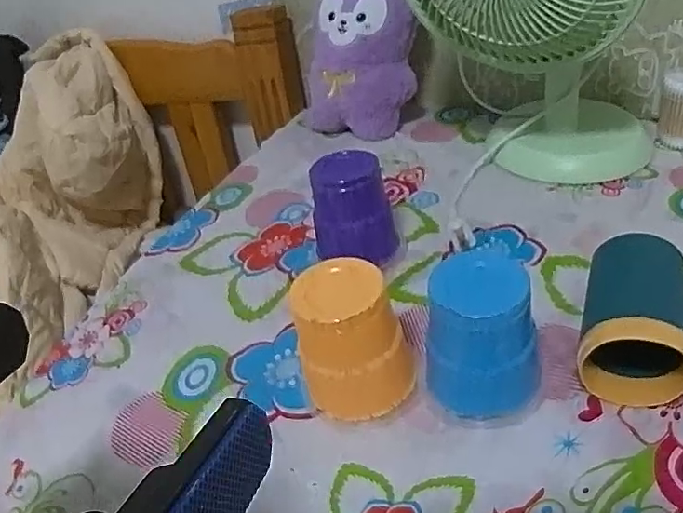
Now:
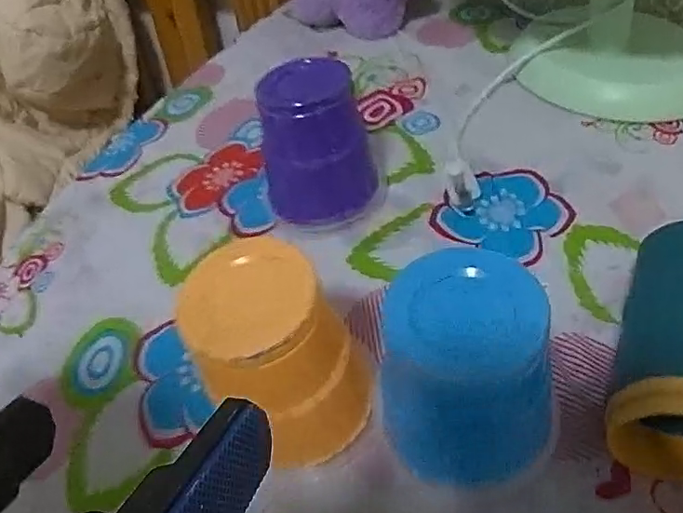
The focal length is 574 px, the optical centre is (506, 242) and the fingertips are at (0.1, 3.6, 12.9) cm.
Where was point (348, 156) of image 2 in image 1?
[380, 219]
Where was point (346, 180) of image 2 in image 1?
[379, 237]
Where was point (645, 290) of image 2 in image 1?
[595, 280]
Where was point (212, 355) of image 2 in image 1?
[321, 321]
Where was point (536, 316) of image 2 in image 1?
[528, 295]
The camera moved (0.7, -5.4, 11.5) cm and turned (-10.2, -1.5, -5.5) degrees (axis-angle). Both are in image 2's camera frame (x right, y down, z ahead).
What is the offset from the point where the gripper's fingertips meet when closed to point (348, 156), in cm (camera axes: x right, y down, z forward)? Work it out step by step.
Same point in image 1: (380, 219)
Lens distortion: small
Without the rotation = (380, 219) rotated by (10.2, 1.5, 5.5) degrees = (401, 104)
Disparity in x = 401 - 348 = 53 px
Pixels from centre = 401 - 506 = -105 px
Depth = (focal length · move right - pixels from centre · move ahead) / disparity = (574 · 0.7 - (-105) · 11.5) / 53 = (401.8 - (-1207.5)) / 53 = 1609.3 / 53 = 30.4 cm
Right of the camera ≈ -8.6 cm
Down from the camera ≈ -4.7 cm
From the fingertips = (right, down, depth) - fingertips = (-8.6, -4.7, 30.4) - (0.1, 3.6, 12.9) = (-8.7, -8.3, 17.5) cm
Between the fingers? no
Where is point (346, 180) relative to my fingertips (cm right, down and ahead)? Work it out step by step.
Same point in image 1: (379, 237)
Lens distortion: small
Without the rotation = (379, 237) rotated by (10.2, 1.5, 5.5) degrees = (398, 122)
Disparity in y = 122 - 180 = -58 px
Pixels from centre = 122 - 242 = -120 px
Depth = (focal length · move down - pixels from centre · move ahead) / disparity = (574 · (-5.4) - (-120) · 11.5) / (-58) = (-3099.6 - (-1380)) / (-58) = -1719.6 / (-58) = 29.6 cm
Right of the camera ≈ -8.5 cm
Down from the camera ≈ -3.3 cm
From the fingertips = (right, down, depth) - fingertips = (-8.5, -3.3, 29.6) - (0.1, 3.6, 12.9) = (-8.6, -6.9, 16.7) cm
Between the fingers? no
